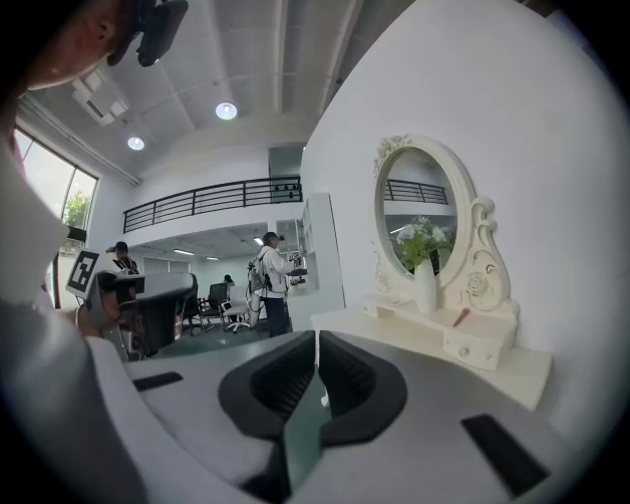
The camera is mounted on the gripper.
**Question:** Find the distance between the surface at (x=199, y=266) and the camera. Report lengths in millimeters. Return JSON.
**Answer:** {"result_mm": 4907}

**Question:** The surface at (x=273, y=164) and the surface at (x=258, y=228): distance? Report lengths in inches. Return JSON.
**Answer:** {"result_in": 86.8}

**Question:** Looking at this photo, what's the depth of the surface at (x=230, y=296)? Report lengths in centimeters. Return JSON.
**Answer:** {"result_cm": 306.2}

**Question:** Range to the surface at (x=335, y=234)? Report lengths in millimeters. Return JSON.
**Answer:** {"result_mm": 1711}

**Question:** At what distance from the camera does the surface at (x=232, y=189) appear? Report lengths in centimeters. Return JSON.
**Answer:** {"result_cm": 393.0}

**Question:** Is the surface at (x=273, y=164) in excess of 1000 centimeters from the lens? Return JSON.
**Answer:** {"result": false}

